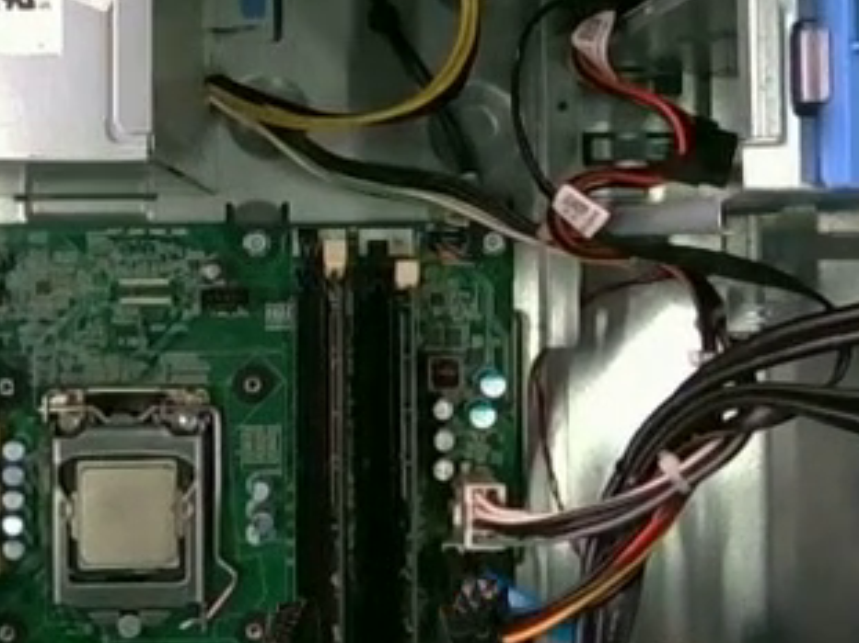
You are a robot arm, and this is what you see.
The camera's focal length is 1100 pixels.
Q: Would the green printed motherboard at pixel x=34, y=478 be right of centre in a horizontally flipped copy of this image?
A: yes
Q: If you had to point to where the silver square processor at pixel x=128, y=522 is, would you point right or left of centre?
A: left
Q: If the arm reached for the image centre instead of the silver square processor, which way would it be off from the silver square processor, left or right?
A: right
